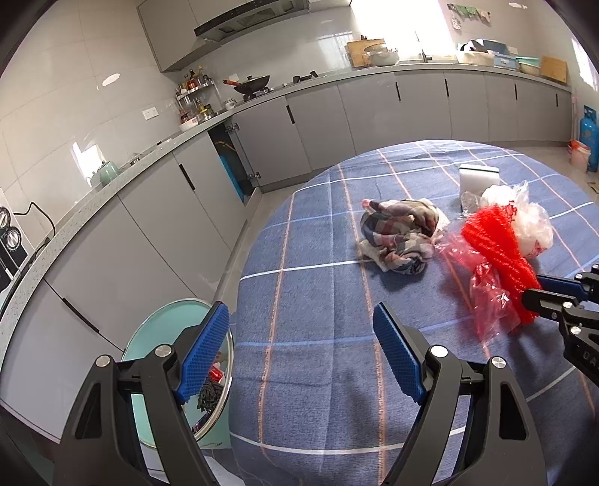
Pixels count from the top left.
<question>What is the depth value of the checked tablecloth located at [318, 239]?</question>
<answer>approx. 0.286 metres</answer>
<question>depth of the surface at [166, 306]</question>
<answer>approx. 0.305 metres</answer>
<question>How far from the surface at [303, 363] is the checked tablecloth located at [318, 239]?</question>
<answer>approx. 0.157 metres</answer>
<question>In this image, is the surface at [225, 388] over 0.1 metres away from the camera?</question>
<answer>yes</answer>
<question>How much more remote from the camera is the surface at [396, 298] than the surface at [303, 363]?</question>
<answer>approx. 0.026 metres</answer>
